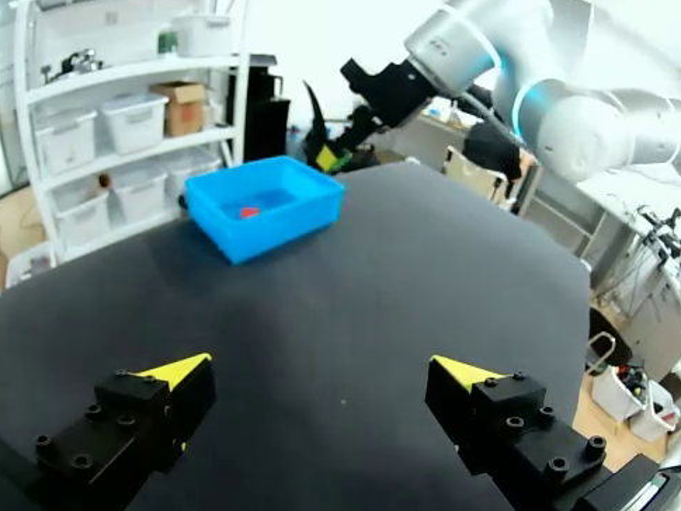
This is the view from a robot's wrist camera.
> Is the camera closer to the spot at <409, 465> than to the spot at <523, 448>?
nope
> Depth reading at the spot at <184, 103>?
45.1 inches
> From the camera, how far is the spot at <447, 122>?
92.0 inches
